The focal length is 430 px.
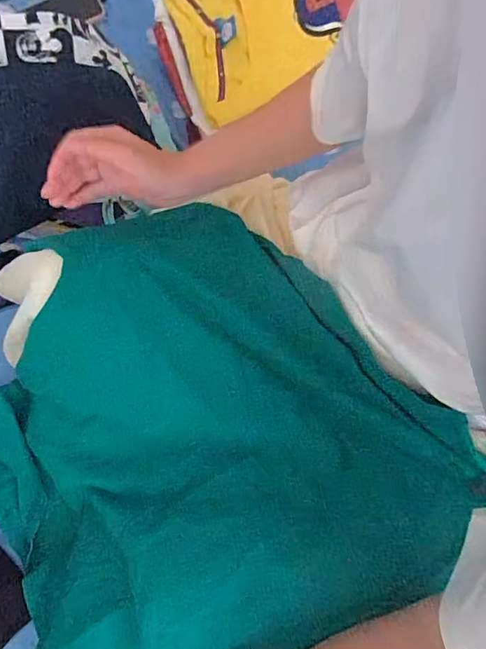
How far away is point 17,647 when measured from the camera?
42.2 centimetres

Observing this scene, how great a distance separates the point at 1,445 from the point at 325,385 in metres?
0.386

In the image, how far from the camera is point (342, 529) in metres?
0.394

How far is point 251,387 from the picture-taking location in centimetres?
46.6

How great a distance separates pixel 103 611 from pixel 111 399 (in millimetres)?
222

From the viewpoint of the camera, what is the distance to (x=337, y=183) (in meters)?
0.481

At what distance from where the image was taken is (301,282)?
47.9 centimetres

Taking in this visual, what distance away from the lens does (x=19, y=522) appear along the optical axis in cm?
46.8

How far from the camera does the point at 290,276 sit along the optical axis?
481 mm

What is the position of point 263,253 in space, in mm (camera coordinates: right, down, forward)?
(18, -71, 482)

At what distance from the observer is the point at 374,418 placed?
449 millimetres

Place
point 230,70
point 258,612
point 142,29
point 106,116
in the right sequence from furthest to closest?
point 142,29 > point 230,70 > point 106,116 > point 258,612

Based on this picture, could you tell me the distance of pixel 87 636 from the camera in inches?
15.72

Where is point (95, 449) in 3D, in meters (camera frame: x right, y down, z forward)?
(-0.165, 0.142, 0.452)

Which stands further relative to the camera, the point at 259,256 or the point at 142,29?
the point at 142,29

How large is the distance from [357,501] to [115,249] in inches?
13.73

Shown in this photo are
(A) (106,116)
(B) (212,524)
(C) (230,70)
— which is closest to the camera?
(B) (212,524)

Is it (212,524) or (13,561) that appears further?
(13,561)

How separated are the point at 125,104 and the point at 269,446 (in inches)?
17.55

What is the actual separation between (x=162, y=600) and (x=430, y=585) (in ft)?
0.794

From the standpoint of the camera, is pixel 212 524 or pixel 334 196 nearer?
pixel 212 524

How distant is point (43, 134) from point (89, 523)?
1.536 feet

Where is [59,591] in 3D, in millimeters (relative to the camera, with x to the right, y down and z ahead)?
(-207, 302, 433)
